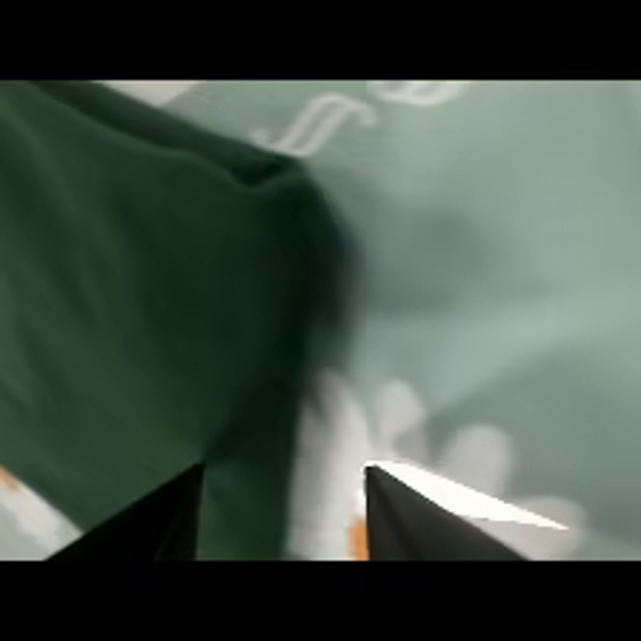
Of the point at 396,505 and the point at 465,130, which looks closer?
the point at 465,130

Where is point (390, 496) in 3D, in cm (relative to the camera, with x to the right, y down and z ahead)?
(2.9, 3.6, 16.9)

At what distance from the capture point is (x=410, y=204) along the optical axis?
5.23 inches

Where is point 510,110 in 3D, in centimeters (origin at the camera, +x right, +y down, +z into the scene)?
(3.9, -4.2, 11.2)

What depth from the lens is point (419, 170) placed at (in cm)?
12.8

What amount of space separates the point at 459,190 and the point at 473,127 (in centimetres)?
1.2

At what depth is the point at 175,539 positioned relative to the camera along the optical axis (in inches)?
6.33

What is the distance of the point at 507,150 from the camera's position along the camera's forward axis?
115 millimetres

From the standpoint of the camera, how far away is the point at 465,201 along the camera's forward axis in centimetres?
12.4

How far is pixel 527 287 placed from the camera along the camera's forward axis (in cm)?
12.3

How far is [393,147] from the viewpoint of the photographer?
13.0 centimetres

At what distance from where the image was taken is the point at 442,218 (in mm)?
129

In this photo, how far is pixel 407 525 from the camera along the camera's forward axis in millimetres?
153

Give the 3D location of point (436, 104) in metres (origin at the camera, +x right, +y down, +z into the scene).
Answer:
(0.029, -0.046, 0.120)

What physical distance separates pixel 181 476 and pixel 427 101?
11.5 centimetres

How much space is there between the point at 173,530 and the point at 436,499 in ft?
0.216

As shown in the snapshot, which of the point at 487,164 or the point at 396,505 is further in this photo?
the point at 396,505

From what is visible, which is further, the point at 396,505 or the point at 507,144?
the point at 396,505

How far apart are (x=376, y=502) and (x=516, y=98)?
0.107 metres
